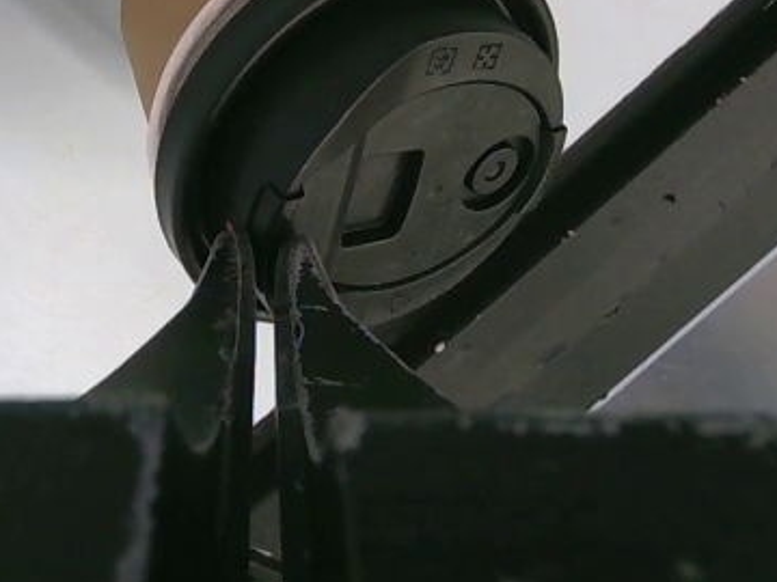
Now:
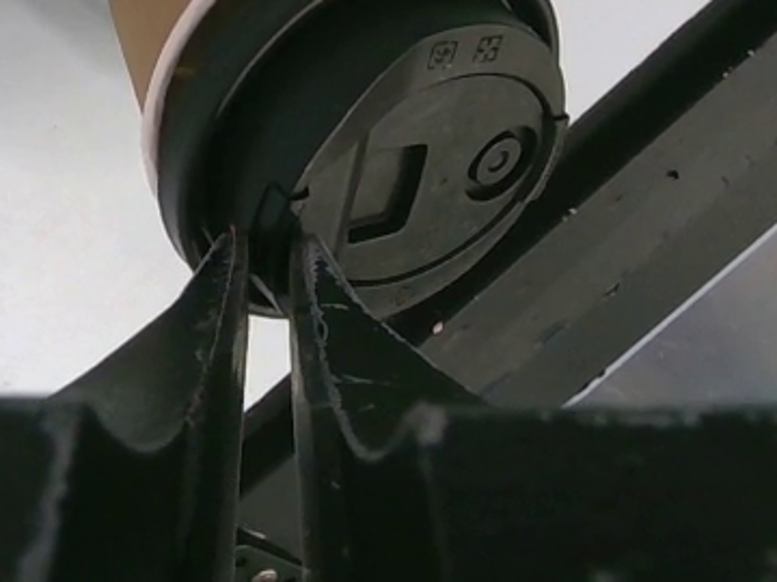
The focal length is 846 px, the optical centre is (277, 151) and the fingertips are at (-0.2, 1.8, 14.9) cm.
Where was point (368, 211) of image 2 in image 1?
[363, 215]
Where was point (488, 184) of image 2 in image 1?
[485, 193]
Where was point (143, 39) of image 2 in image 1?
[151, 56]
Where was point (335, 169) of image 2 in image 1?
[331, 171]
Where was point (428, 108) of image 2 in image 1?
[425, 114]
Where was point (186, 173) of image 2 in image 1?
[182, 174]
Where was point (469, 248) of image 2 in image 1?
[464, 258]
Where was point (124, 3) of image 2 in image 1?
[134, 24]
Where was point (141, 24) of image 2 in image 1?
[150, 43]
